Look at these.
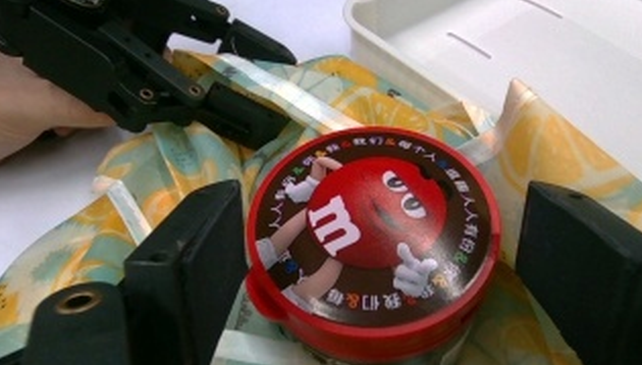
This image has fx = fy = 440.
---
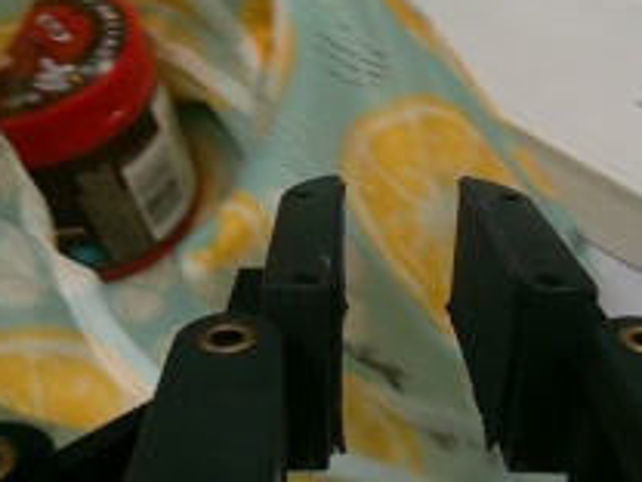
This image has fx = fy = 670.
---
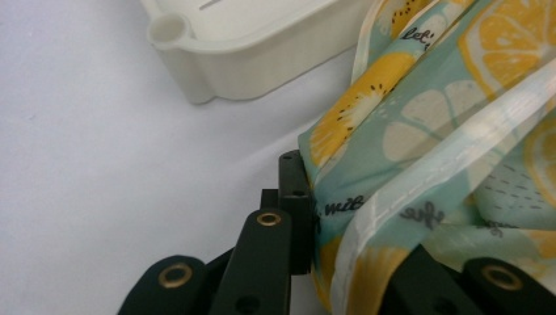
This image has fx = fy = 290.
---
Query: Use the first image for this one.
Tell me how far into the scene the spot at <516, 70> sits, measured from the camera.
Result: It's 24.7 centimeters away.
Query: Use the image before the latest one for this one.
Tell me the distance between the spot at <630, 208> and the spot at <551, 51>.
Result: My estimate is 10.9 centimeters.
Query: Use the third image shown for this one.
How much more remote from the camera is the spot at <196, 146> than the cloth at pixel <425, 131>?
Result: Looks like 6.3 centimeters.
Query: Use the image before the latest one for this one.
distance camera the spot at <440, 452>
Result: 13.6 centimeters, roughly.
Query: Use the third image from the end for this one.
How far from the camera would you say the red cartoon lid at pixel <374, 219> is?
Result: Depth: 10.9 centimeters.
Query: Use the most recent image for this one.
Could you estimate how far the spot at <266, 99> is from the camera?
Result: Estimated at 13.2 centimeters.
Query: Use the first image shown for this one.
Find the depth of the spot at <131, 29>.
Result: I'd say 22.8 centimeters.
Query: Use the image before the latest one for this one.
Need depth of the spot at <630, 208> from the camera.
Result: About 19.0 centimeters.
